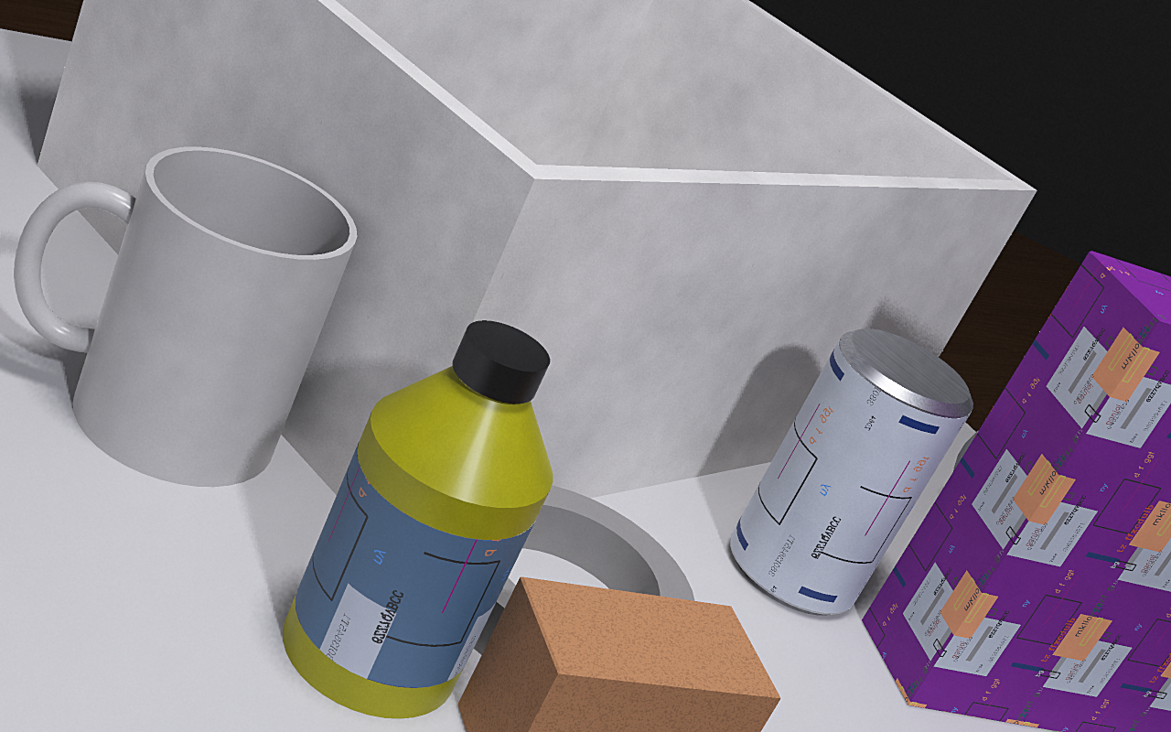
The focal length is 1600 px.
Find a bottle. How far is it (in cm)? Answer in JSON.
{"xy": [424, 531], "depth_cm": 52.7}
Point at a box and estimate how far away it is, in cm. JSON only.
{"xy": [616, 665], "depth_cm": 53.7}
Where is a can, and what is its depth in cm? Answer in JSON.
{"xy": [849, 471], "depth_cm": 70.3}
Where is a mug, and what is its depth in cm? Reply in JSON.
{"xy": [197, 310], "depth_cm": 59.5}
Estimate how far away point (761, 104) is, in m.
0.983
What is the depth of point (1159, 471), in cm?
66.6
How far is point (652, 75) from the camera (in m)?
1.037
